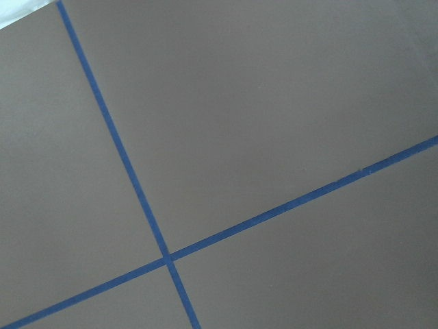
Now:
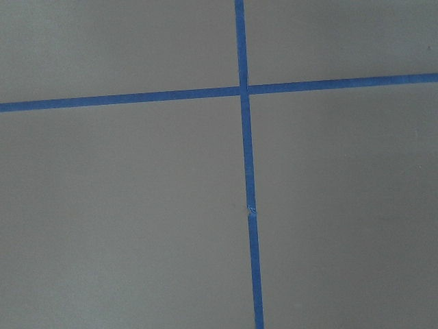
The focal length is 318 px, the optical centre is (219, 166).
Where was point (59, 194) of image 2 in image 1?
out of view
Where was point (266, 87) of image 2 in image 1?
[185, 250]
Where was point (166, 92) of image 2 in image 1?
[107, 283]
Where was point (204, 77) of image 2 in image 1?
[133, 259]
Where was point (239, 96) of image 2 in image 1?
[165, 266]
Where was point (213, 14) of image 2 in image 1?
[123, 207]
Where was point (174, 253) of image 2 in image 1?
out of view
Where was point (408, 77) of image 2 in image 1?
[297, 200]
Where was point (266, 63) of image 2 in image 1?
[178, 230]
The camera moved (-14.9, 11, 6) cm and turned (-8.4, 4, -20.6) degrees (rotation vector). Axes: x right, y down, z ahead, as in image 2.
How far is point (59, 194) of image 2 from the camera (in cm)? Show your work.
In image 1: out of view, so can't triangulate
Depth ≈ 36.7 cm
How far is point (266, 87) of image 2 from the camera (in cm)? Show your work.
In image 1: (185, 250)
Lens distortion: small
Without the rotation = (185, 250) rotated by (8.4, -4, 20.6) degrees = (145, 182)
Disparity in x = 145 - 266 = -121 px
Pixels from centre = 145 - 219 = -74 px
Depth = (focal length · move right - pixels from centre · move ahead) / disparity = (318 · (-14.9) - (-74) · 6) / (-121) = (-4738.2 - (-444)) / (-121) = -4294.2 / (-121) = 35.5 cm
